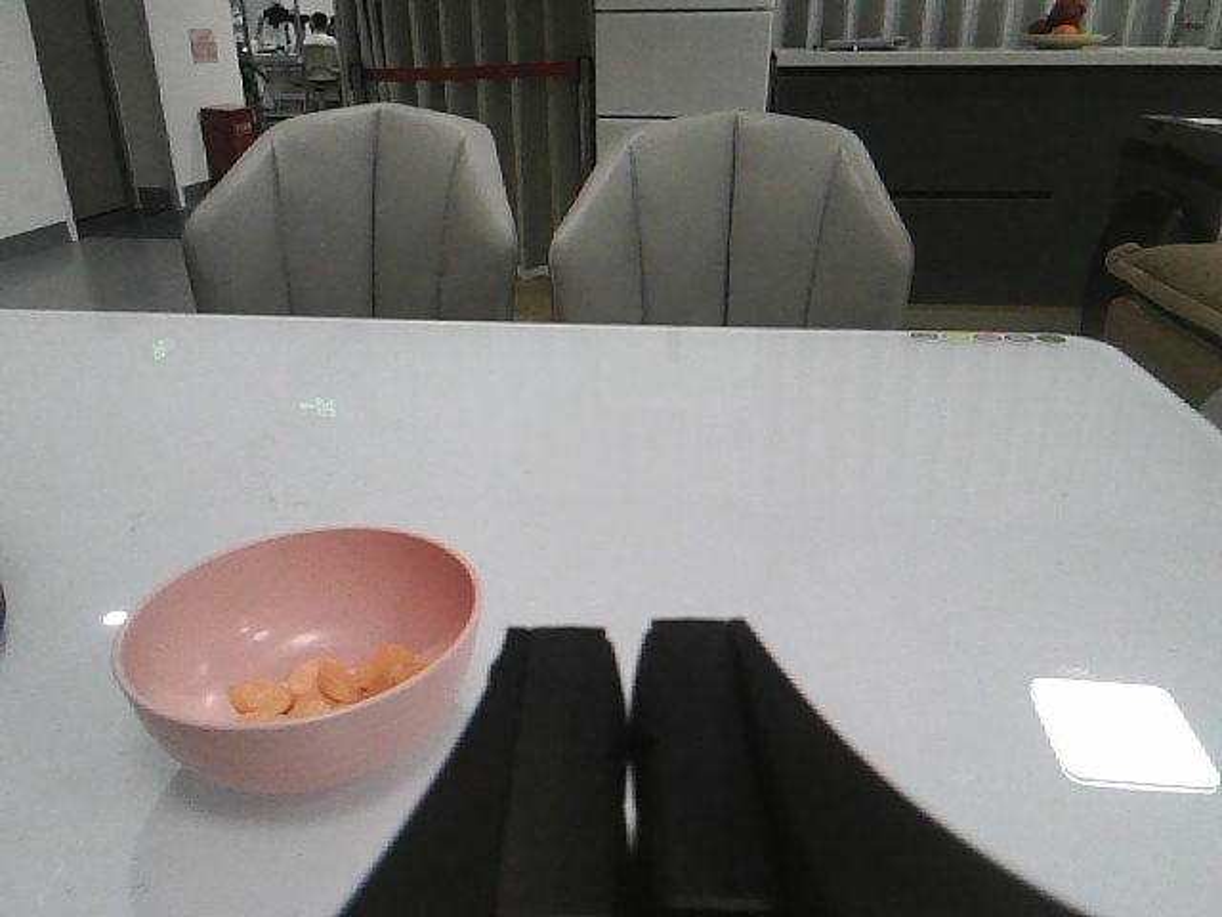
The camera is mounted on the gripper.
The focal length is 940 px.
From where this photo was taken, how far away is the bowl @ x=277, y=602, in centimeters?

40.8 centimeters

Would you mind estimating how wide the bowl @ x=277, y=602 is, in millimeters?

125 millimeters

